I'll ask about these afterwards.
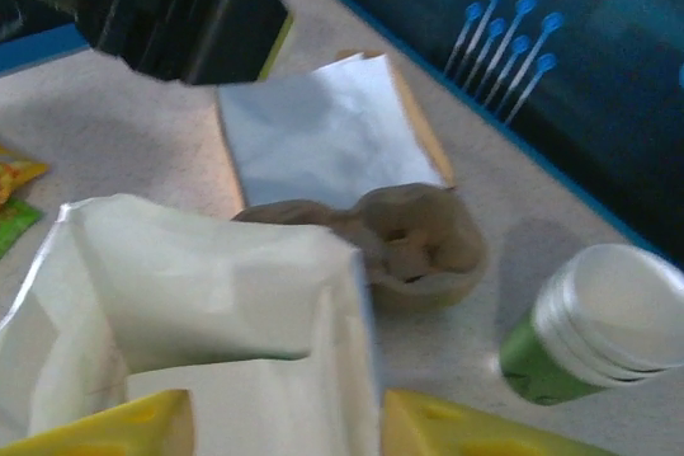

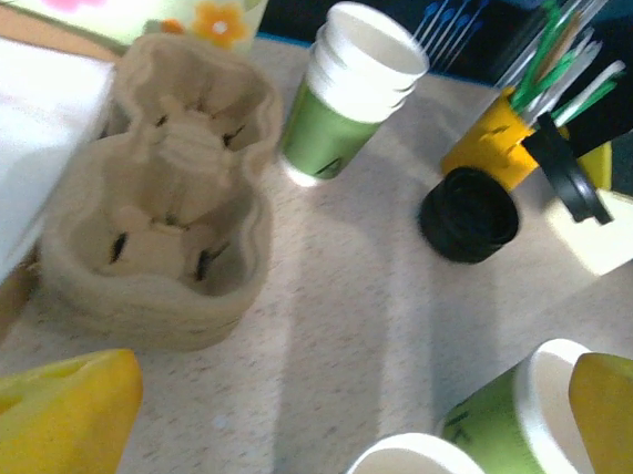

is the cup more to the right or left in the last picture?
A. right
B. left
A. right

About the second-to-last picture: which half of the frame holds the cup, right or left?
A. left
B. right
B. right

